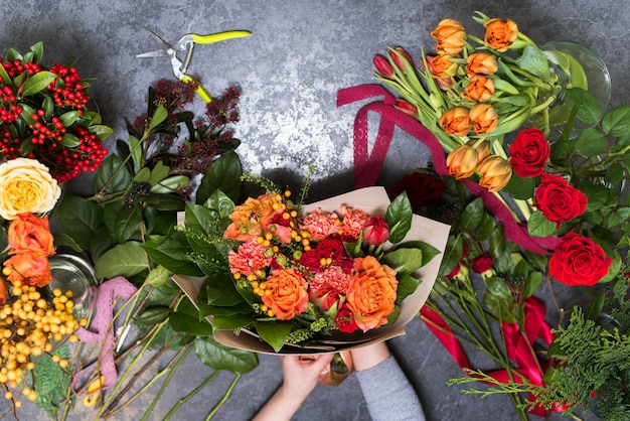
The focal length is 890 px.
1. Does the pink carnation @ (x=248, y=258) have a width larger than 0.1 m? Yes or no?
no
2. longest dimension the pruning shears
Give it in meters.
Around 0.20 m, longest side.
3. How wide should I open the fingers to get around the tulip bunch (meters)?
0.24 m, roughly.
